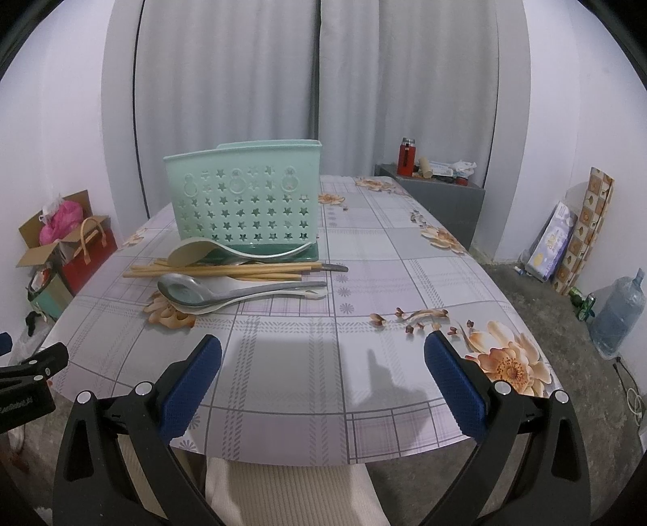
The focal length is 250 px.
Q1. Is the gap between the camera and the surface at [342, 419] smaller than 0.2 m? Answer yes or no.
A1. Yes

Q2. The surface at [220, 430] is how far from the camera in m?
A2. 0.135 m

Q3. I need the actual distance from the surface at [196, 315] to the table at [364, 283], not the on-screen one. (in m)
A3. 0.185 m

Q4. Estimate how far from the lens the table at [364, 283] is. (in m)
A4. 0.279 m

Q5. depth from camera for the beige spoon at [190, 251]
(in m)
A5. 0.267 m

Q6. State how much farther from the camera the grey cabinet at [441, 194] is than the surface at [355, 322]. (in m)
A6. 0.859 m

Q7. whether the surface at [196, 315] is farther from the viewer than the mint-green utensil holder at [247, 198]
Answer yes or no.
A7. No

